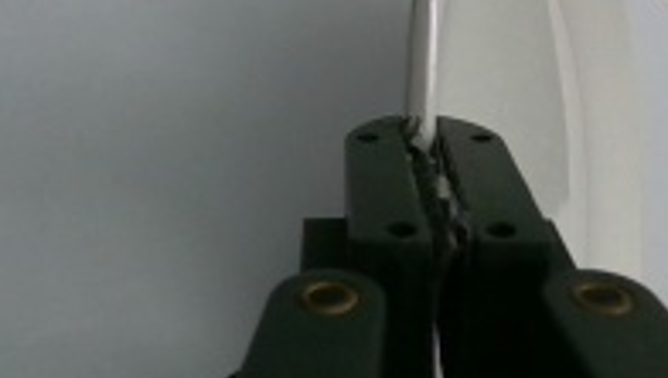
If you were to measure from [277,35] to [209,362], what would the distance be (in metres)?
0.083

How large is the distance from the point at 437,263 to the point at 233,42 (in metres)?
0.102

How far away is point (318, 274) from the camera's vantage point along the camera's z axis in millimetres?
77

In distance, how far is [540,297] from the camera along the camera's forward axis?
0.073 meters

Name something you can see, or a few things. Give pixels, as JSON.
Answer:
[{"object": "white plate", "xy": [523, 28]}]

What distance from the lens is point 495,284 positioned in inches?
3.22

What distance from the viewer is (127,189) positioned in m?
0.143

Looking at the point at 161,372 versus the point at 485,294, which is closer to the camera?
the point at 485,294

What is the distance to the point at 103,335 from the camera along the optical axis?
13.1cm

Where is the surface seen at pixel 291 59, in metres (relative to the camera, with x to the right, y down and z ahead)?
(-0.011, -0.033, 0.186)

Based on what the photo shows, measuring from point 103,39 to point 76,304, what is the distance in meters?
0.054

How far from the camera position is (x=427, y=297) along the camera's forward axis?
0.274 feet

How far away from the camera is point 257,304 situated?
0.155 metres

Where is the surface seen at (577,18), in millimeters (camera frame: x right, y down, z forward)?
(84, -58, 247)

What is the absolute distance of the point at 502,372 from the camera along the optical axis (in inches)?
3.30

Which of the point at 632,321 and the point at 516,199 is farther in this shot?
the point at 516,199

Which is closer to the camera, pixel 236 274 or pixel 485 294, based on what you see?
pixel 485 294
